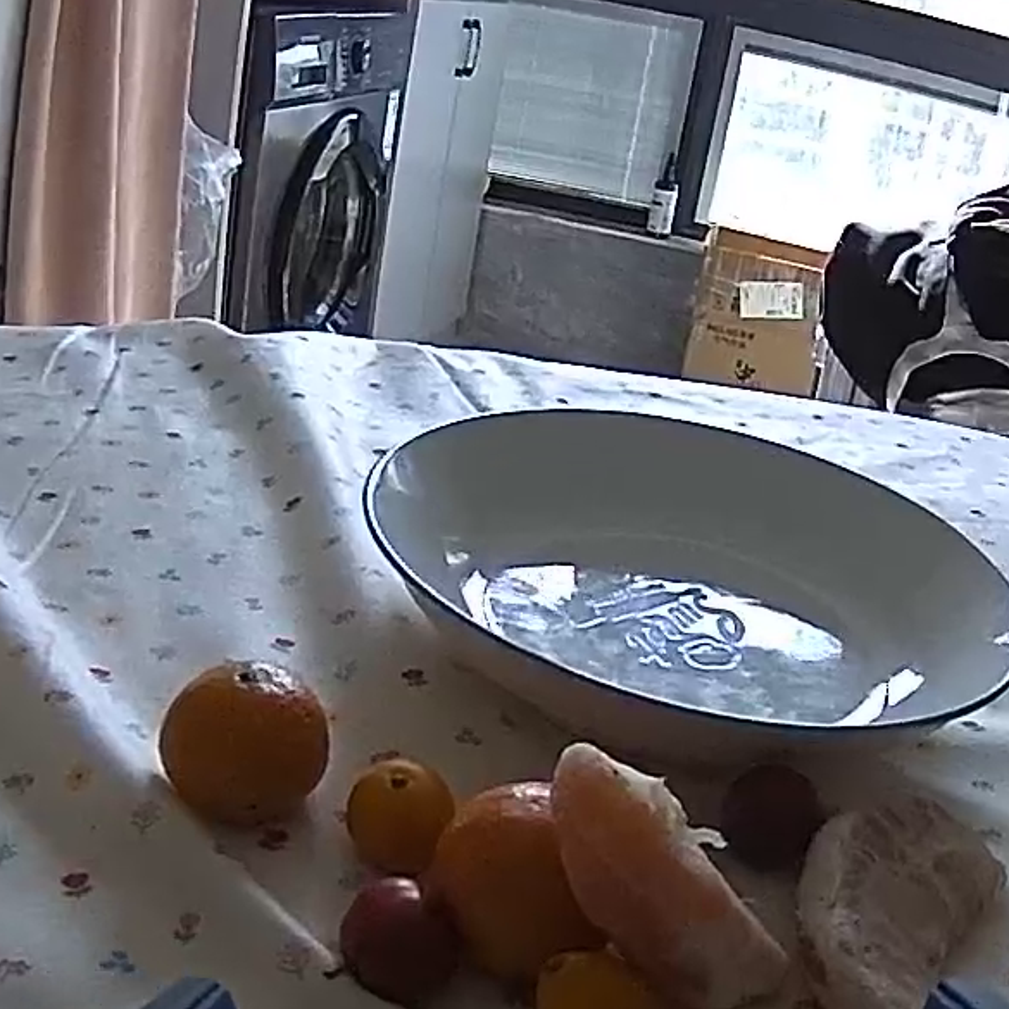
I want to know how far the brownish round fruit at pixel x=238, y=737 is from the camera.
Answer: 28.3 centimeters.
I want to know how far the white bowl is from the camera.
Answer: 42.8 centimeters.
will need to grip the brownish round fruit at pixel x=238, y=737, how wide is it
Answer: roughly 4.0 centimeters
